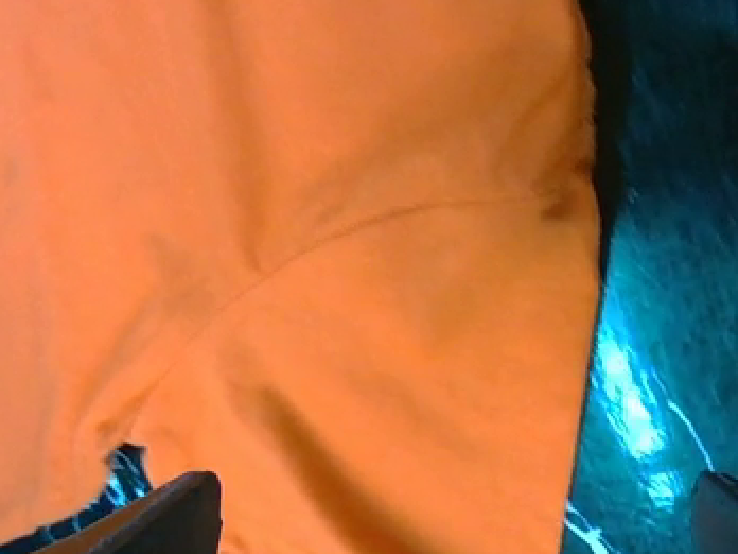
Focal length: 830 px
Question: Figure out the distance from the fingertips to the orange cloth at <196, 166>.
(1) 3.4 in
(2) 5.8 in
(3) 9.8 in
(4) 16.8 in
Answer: (2)

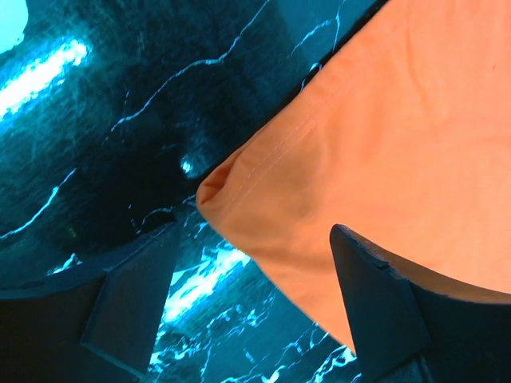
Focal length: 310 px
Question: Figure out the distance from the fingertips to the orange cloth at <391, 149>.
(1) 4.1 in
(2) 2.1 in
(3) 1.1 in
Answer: (1)

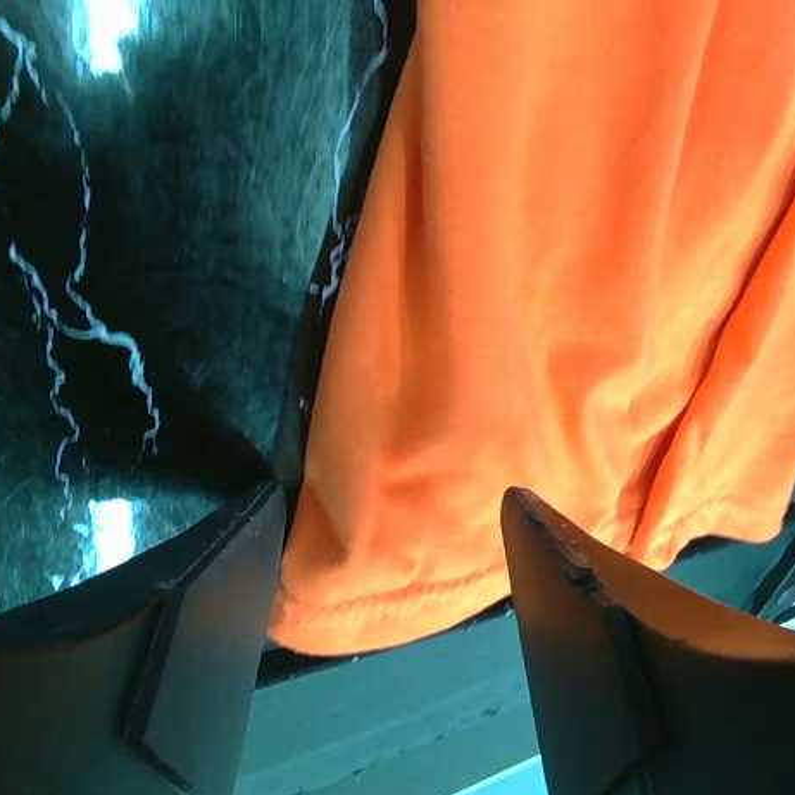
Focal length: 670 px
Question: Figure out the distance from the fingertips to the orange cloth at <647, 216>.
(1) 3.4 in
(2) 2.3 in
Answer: (1)

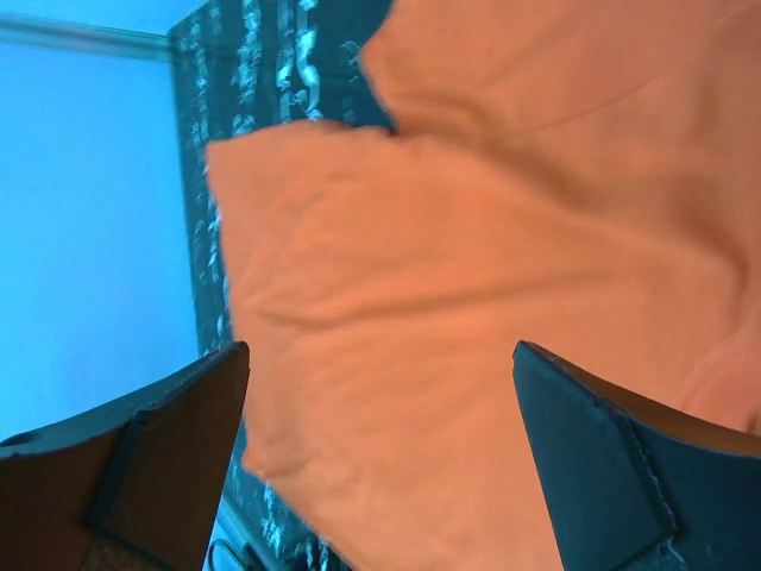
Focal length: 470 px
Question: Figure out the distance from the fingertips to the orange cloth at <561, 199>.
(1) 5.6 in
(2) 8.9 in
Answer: (1)

